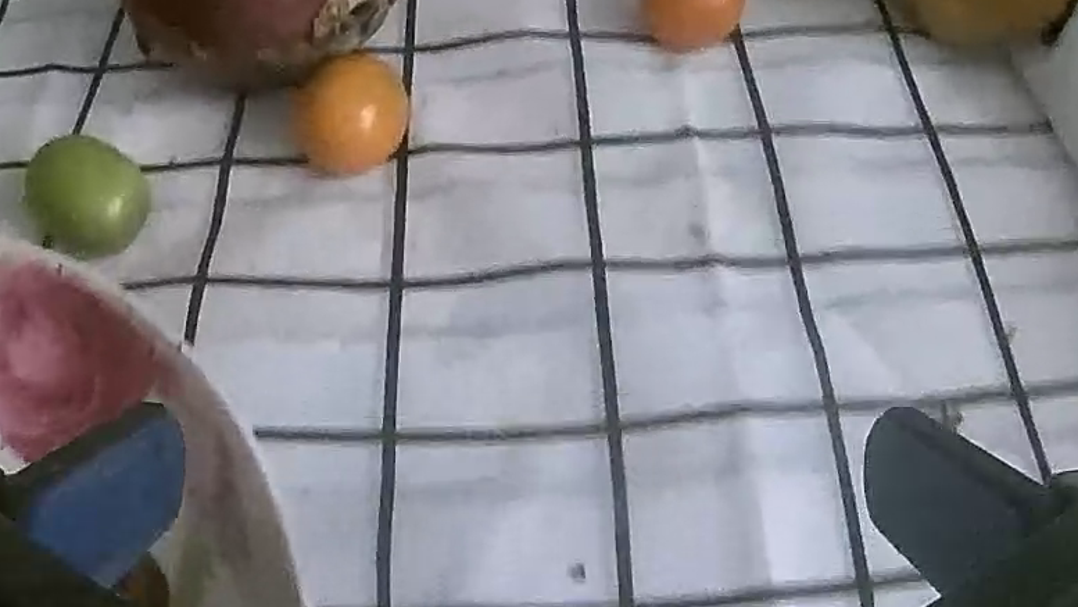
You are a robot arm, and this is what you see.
> Someone told to hand over the right one of the small green fruit at (82, 189) and the orange at (351, 107), as seen in this photo, gives the small green fruit at (82, 189). Was that wrong? Format: JSON
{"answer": "yes"}
> If the arm swaps the places of the small green fruit at (82, 189) and the orange at (351, 107), which way does the small green fruit at (82, 189) travel in the image, right or left? Format: JSON
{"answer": "right"}
